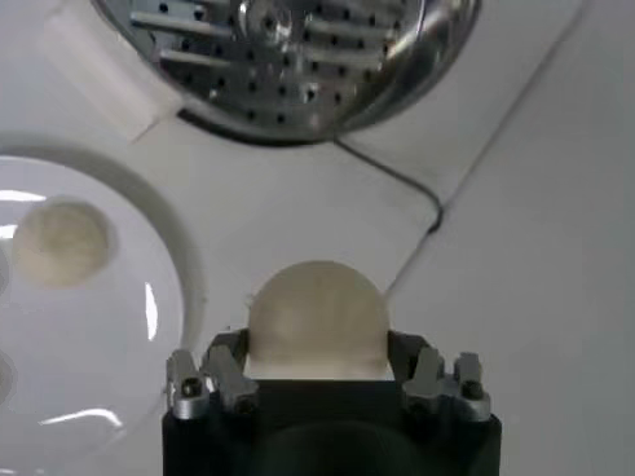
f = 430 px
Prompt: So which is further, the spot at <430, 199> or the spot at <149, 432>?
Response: the spot at <430, 199>

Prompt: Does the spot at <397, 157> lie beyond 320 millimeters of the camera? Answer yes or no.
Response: yes

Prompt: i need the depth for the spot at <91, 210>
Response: approx. 419 millimeters

